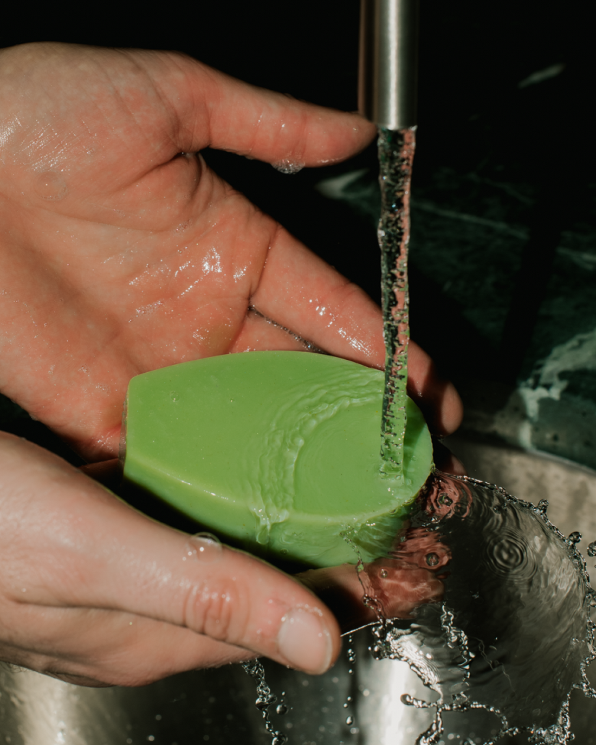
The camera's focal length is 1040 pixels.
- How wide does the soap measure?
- about 56 mm
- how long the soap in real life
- about 82 mm
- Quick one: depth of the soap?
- about 283 mm
